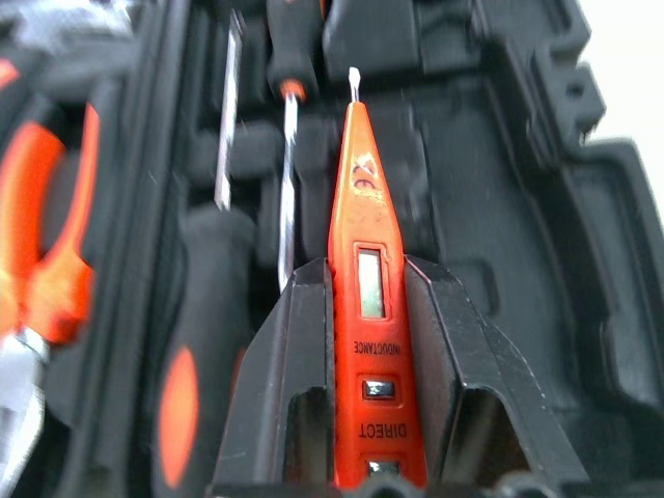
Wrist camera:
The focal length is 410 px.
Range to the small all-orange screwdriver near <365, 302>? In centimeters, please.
~8.5 cm

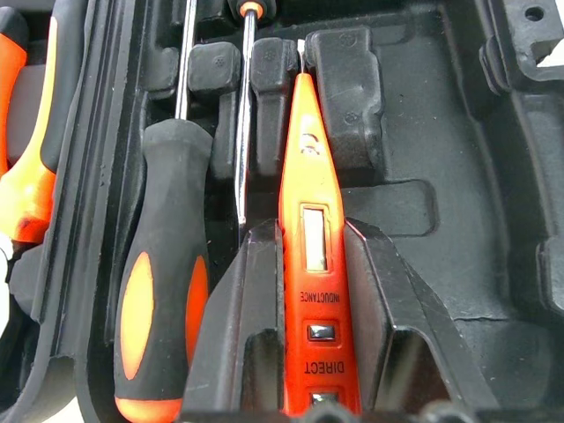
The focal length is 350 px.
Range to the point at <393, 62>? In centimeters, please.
~13.2 cm

